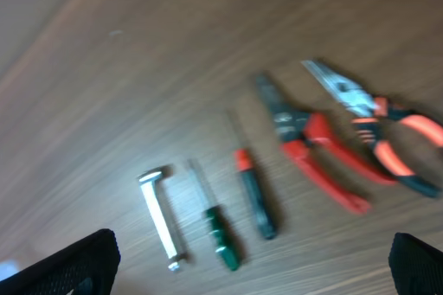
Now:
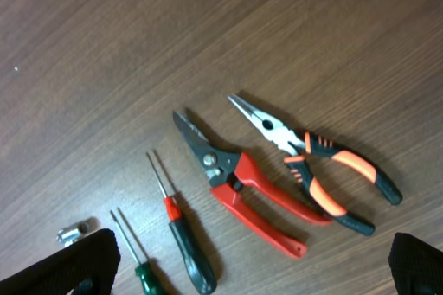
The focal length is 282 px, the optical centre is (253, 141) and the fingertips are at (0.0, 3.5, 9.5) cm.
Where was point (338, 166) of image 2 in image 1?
[409, 131]
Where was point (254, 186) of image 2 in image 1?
[323, 143]
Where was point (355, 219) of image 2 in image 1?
[421, 181]
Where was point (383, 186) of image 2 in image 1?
out of view
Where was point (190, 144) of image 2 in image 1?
[265, 104]
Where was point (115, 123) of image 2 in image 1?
[197, 83]
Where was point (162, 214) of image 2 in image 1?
[233, 166]
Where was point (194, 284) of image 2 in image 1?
[256, 230]
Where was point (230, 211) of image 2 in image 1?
[297, 166]
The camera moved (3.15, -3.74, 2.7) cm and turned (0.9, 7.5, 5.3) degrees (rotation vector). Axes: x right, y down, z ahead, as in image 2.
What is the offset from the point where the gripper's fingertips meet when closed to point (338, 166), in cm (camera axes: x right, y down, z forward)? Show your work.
Match in image 1: (409, 131)
Lens distortion: small
Corrected for the turn = (409, 131) rotated by (-0.9, -7.5, -5.3) degrees = (362, 124)
Shift in y = 124 - 166 = -42 px
Pixels from centre = 124 - 141 = -17 px
Depth = (focal length · move down - pixels from centre · move ahead) / shift = (282 · (-3.74) - (-17) · 2.7) / (-42) = (-1054.68 - (-45.9)) / (-42) = -1008.78 / (-42) = 24.0 cm
Right of the camera = (x - centre x) · depth / focal length = (338 - 253) · 24.0 / 282 = 7.2 cm
Down from the camera = (y - centre y) · depth / focal length = (166 - 141) · 24.0 / 282 = 2.1 cm
From the fingertips = (right, down, depth) - fingertips = (7.2, 2.1, 24.0) - (0.0, 3.5, 9.5) = (7.2, -1.4, 14.5) cm
Is that point where the fingertips would close? no
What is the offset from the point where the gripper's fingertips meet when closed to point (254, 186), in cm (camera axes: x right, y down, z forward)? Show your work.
Match in image 1: (323, 143)
Lens distortion: small
Corrected for the turn = (323, 143) rotated by (-0.9, -7.5, -5.3) degrees = (285, 143)
Shift in y = 143 - 186 = -43 px
Pixels from centre = 143 - 141 = 2 px
Depth = (focal length · move down - pixels from centre · move ahead) / shift = (282 · (-3.74) - 2 · 2.7) / (-43) = (-1054.68 - 5.4) / (-43) = -1060.08 / (-43) = 24.7 cm
Right of the camera = (x - centre x) · depth / focal length = (254 - 253) · 24.7 / 282 = 0.1 cm
Down from the camera = (y - centre y) · depth / focal length = (186 - 141) · 24.7 / 282 = 3.9 cm
From the fingertips = (right, down, depth) - fingertips = (0.1, 3.9, 24.7) - (0.0, 3.5, 9.5) = (0.1, 0.4, 15.2) cm
Is that point where the fingertips would close? no
